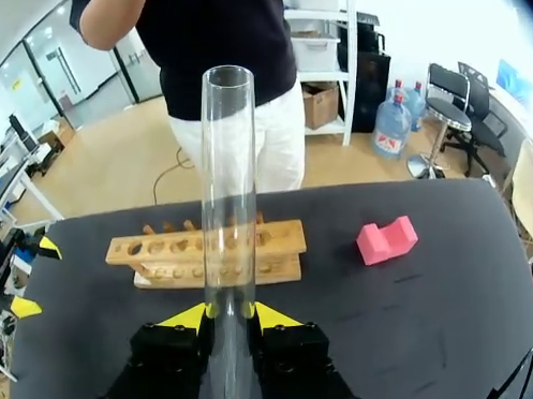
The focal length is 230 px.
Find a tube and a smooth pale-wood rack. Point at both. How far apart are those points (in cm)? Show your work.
Tube: pixel (227, 104), depth ≈ 8.8 cm
Smooth pale-wood rack: pixel (166, 260), depth ≈ 23.9 cm
Difference in the image plane ≈ 11.7 cm
Depth difference = 23.9 - 8.8 = 15.1 cm
Total distance = sqrt(difference in the image plane^2 + depth difference^2) = sqrt(11.7^2 + 15.1^2) = 19.1 cm
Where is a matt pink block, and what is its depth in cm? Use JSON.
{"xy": [390, 241], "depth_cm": 26.4}
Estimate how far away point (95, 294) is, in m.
0.32
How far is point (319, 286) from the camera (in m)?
0.27
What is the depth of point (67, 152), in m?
2.57
